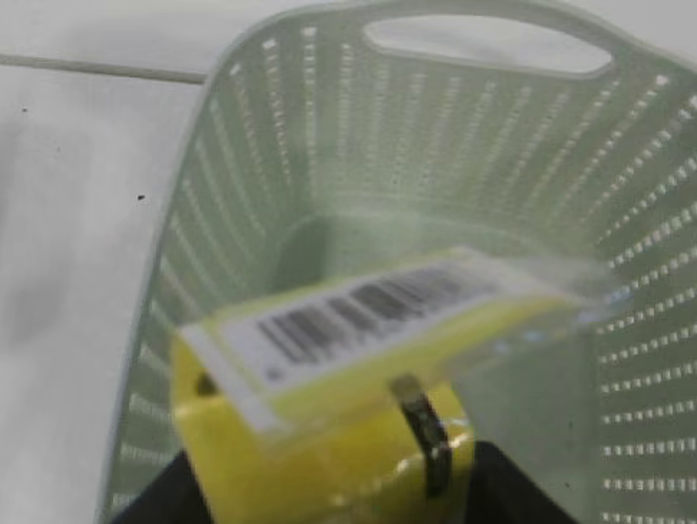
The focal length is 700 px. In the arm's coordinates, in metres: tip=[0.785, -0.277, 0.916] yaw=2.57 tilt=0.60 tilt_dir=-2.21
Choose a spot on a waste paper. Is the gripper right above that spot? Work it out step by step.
Waste paper: at (323, 431)
Going straight down, the gripper lands at: (331, 465)
Offset right in the image: about -0.003 m
Offset up in the image: about 0.005 m
Image right, in the arm's axes = (cos(yaw), sin(yaw)) = (cos(2.57), sin(2.57)) = (-0.841, 0.541)
Image up, in the arm's axes = (-sin(yaw), cos(yaw)) = (-0.541, -0.841)
Move = offset right * image right + offset up * image up = -0.003 * (-0.841, 0.541) + 0.005 * (-0.541, -0.841) = (0.000, -0.006) m
Goal = tip + move = (0.785, -0.277) + (0.000, -0.006) = (0.785, -0.283) m
Length of the move = sqrt(0.000^2 + (-0.006)^2) = 0.006 m
Lined up (within 0.02 m)? 0.006 < 0.02, so yes
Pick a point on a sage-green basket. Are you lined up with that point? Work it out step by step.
Sage-green basket: at (679, 330)
Going straight down, the gripper lands at: (331, 465)
Offset right in the image: about 0.106 m
Offset up in the image: about 0.035 m
Image right, in the arm's axes = (cos(yaw), sin(yaw)) = (cos(2.57), sin(2.57)) = (-0.841, 0.541)
Image up, in the arm's axes = (-sin(yaw), cos(yaw)) = (-0.541, -0.841)
Move = offset right * image right + offset up * image up = 0.106 * (-0.841, 0.541) + 0.035 * (-0.541, -0.841) = (-0.108, 0.028) m
Goal = tip + move = (0.785, -0.277) + (-0.108, 0.028) = (0.677, -0.249) m
Length of the move = sqrt((-0.108)^2 + 0.028^2) = 0.112 m
Lined up (within 0.02 m)? 0.112 >= 0.02, so no
